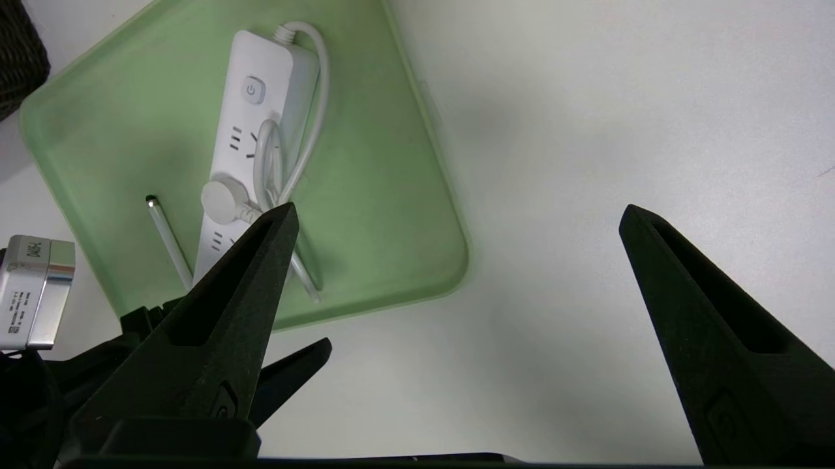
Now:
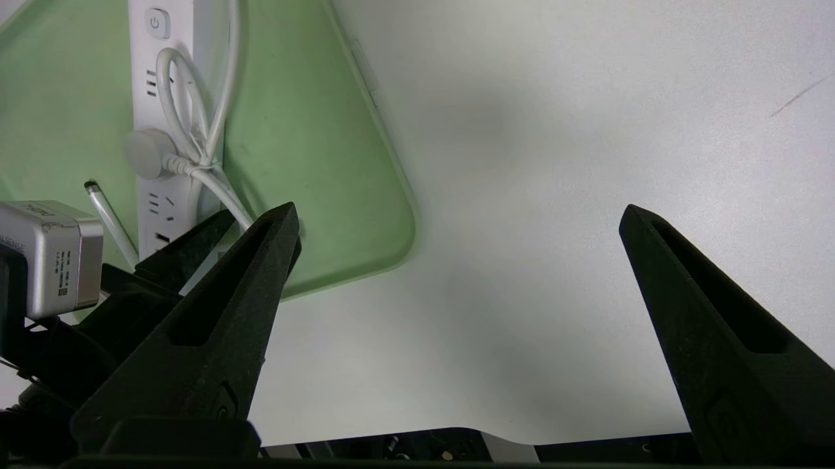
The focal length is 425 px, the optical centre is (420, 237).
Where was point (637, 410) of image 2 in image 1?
[669, 446]
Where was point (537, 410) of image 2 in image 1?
[570, 439]
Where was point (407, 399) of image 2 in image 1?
[442, 422]
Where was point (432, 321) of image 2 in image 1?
[473, 348]
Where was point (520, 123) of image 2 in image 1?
[573, 170]
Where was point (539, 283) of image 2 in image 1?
[581, 318]
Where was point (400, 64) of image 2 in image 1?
[464, 110]
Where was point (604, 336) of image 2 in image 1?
[641, 373]
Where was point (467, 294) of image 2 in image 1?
[510, 324]
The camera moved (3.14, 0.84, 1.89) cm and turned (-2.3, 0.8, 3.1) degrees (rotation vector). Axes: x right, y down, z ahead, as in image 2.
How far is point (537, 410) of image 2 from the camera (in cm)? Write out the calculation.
Same point in image 1: (570, 439)
Lens distortion: small
Corrected for the turn = (570, 439) rotated by (2.3, -0.8, -3.1) degrees = (571, 410)
Disparity in x = 571 - 537 = 34 px
Pixels from centre = 571 - 420 = 151 px
Depth = (focal length × move right - pixels from centre × move ahead) / disparity = (425 × 3.14 - 151 × 1.89) / 34 = (1334.5 - 285.39) / 34 = 1049.11 / 34 = 30.9 cm
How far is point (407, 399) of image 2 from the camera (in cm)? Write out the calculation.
Same point in image 1: (442, 422)
Lens distortion: small
Corrected for the turn = (442, 422) rotated by (2.3, -0.8, -3.1) degrees = (445, 401)
Disparity in x = 445 - 407 = 38 px
Pixels from centre = 445 - 420 = 25 px
Depth = (focal length × move right - pixels from centre × move ahead) / disparity = (425 × 3.14 - 25 × 1.89) / 38 = (1334.5 - 47.25) / 38 = 1287.25 / 38 = 33.9 cm
